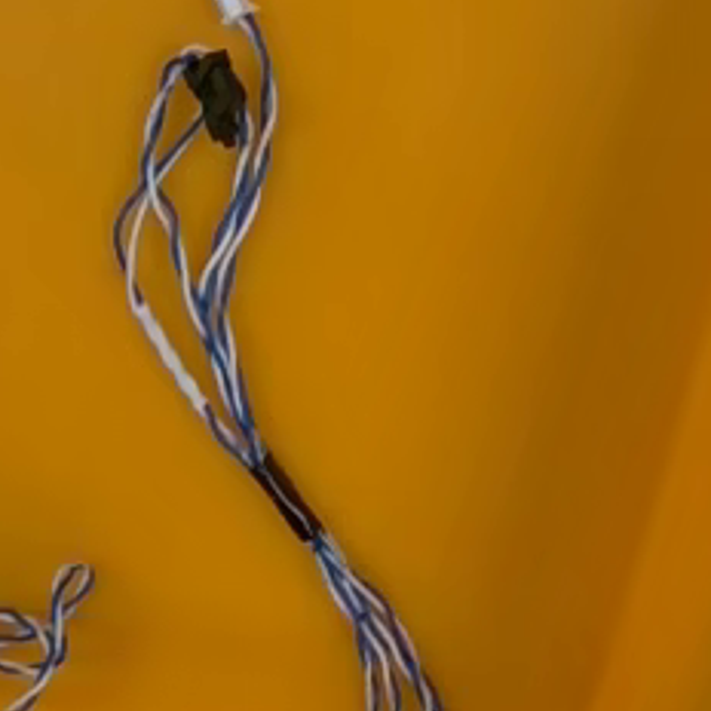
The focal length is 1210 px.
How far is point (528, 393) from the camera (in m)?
0.221
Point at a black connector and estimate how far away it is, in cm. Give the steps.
Position in the image: (225, 108)
Opposite edges: (202, 55), (240, 142)
Size in the image = √((240 − 202)² + (142 − 55)²) = 95 px
True size ≈ 1.4 cm
Depth = focal length × true size / size in the image = 1210 × 1.4 / 95 = 17.8 cm
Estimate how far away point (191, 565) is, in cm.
22.6
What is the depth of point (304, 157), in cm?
20.3
